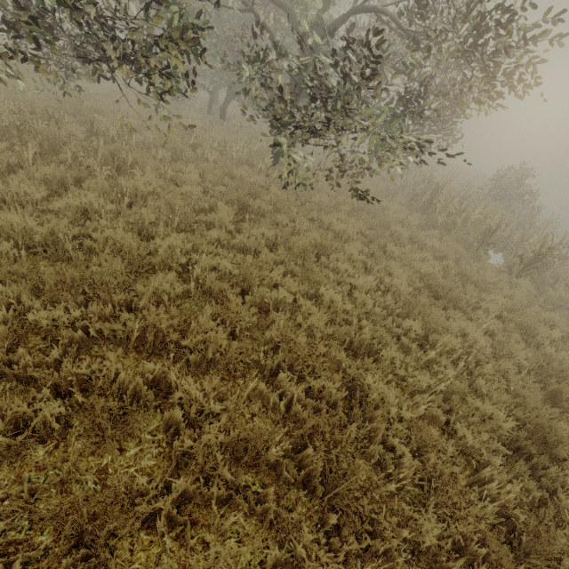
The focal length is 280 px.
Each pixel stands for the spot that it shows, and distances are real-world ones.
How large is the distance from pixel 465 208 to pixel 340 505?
470 inches

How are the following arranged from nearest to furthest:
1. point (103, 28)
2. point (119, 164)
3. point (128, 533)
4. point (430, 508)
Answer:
point (128, 533), point (430, 508), point (103, 28), point (119, 164)

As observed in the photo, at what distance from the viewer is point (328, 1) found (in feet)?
27.8

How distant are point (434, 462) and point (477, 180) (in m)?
32.4

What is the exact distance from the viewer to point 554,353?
5.77 metres

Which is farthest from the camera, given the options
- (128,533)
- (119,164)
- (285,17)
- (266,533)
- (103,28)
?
(285,17)

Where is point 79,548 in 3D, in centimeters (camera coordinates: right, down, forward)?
(-155, 199, 215)

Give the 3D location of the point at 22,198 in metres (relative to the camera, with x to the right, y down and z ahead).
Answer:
(-4.26, -1.40, 4.63)

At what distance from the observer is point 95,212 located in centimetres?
539

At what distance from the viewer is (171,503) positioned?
91.7 inches

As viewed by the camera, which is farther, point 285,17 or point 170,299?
point 285,17

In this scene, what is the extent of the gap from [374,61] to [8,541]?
6970 mm

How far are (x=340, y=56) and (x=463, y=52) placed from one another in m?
4.55

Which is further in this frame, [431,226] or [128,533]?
[431,226]

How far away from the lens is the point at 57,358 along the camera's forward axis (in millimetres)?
3129

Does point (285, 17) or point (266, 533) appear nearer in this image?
point (266, 533)

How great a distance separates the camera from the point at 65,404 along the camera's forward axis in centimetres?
269

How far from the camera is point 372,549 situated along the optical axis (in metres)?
2.48

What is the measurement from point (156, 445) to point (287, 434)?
4.65ft

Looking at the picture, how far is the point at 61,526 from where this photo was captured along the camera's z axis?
2.21 metres

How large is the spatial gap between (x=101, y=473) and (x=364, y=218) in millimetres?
9637

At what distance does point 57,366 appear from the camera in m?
3.12

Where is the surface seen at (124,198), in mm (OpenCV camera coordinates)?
(-3234, -1739, 5766)
